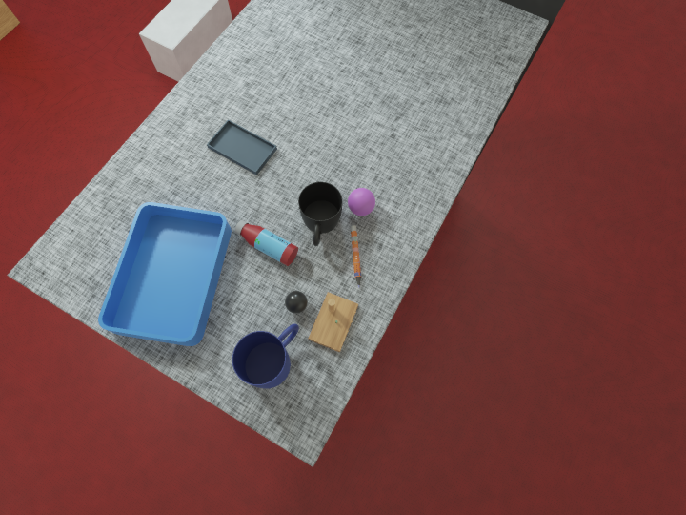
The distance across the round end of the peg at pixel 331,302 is 1.4 cm.
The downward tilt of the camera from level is 69 degrees.
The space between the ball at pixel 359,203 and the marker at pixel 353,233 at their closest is 2.1 cm.
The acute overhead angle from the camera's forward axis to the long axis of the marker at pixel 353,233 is 8 degrees.
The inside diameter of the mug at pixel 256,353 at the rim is 8.4 cm.
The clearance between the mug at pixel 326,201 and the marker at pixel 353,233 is 2.6 cm.
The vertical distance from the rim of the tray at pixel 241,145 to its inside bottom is 1.0 cm.
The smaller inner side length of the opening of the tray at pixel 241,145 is 7.3 cm.
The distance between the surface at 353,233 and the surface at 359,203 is 6.1 cm.
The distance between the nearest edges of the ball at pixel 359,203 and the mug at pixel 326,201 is 1.6 cm.
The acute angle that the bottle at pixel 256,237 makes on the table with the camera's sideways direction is 30 degrees.
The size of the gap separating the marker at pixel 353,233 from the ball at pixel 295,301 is 10.3 cm.
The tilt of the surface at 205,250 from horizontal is 0 degrees.
